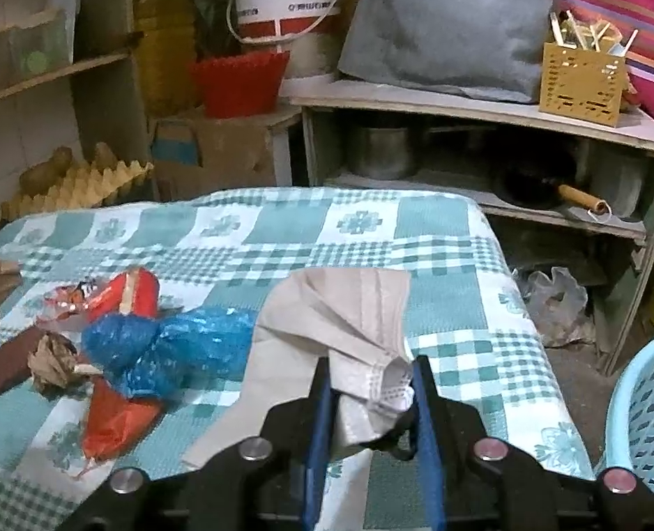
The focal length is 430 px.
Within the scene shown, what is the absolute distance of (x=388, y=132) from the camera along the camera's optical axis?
0.884 m

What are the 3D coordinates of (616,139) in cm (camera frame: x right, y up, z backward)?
(48.6, 21.5, -58.4)

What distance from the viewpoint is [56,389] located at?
0.935ft

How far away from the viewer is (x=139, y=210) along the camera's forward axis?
52.0 centimetres

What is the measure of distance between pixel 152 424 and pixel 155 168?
0.786m

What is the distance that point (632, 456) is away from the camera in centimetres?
30.2

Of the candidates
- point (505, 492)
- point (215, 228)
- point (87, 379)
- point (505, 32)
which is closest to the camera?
point (505, 492)

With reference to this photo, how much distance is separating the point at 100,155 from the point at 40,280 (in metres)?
0.528

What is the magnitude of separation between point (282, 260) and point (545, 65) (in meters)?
0.589

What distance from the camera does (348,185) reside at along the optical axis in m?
0.927

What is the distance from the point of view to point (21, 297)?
396 millimetres

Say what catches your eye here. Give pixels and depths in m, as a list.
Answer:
- checked tablecloth (299, 230): 0.471 m
- small crumpled brown paper scrap (52, 359): 0.272 m
- dark brown flat rectangle (9, 363): 0.294 m
- orange-red wrapper (117, 412): 0.249 m
- blue plastic bag (173, 341): 0.267 m

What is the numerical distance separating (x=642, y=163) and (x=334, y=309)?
79.2 cm

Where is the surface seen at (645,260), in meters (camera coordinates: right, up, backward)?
(0.616, 0.006, -0.668)

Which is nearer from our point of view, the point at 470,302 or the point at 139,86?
the point at 470,302

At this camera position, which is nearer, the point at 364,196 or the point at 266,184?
the point at 364,196

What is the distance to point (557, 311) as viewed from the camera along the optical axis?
0.883m

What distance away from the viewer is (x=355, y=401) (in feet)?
0.369
